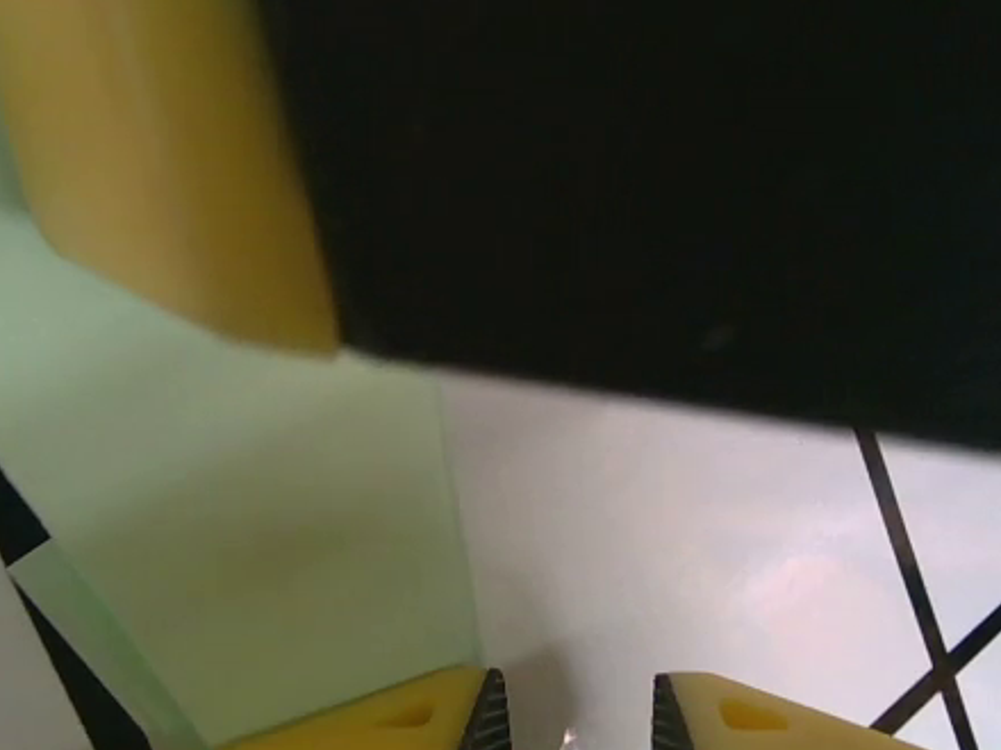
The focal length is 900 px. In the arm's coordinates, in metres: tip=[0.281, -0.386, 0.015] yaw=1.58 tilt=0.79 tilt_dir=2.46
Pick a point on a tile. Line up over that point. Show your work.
Tile: at (647, 539)
Going straight down, the gripper lands at: (537, 696)
Gap right in the image ≈ 0.014 m
Gap up in the image ≈ 0.017 m
Image right, in the arm's axes = (cos(yaw), sin(yaw)) = (cos(1.58), sin(1.58)) = (-0.009, 1.000)
Image up, in the arm's axes = (-sin(yaw), cos(yaw)) = (-1.000, -0.009)
Move = gap right × image right + gap up × image up = 0.014 × (-0.009, 1.000) + 0.017 × (-1.000, -0.009) = (-0.017, 0.014) m
Target = tip + move = (0.281, -0.386) + (-0.017, 0.014) = (0.264, -0.372) m
Length of the move = √((-0.017)² + 0.014²) = 0.022 m
Lined up to begin with (within 0.02 m)? 0.022 ≥ 0.02, so no
